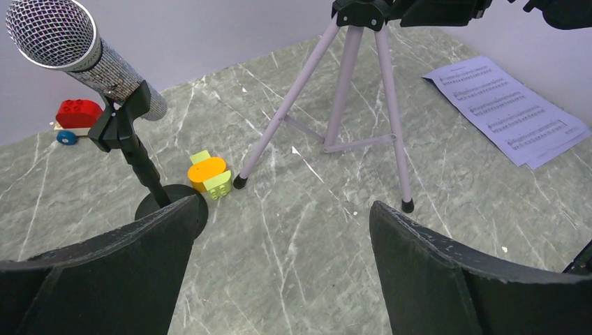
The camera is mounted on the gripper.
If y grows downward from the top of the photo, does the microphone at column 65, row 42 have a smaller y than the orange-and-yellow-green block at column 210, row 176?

yes

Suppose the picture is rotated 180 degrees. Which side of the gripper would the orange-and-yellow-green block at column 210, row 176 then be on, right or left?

right

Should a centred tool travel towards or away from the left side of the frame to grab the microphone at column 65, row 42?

towards

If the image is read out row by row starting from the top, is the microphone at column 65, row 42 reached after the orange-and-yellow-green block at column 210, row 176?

no

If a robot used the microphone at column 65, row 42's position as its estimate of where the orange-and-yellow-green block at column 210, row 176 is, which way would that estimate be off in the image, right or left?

left

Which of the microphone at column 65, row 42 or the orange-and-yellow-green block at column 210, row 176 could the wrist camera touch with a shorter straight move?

the microphone

